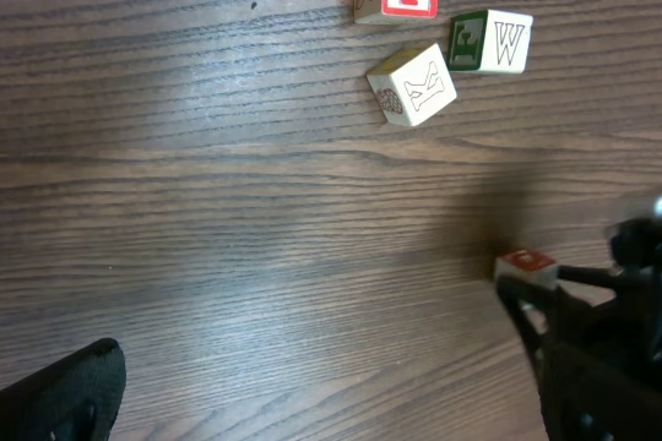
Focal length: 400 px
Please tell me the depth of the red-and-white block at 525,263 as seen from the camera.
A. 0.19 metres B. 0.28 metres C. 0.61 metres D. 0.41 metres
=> B. 0.28 metres
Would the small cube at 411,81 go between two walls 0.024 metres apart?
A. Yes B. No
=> B. No
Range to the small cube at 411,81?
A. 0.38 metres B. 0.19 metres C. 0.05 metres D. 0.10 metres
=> B. 0.19 metres
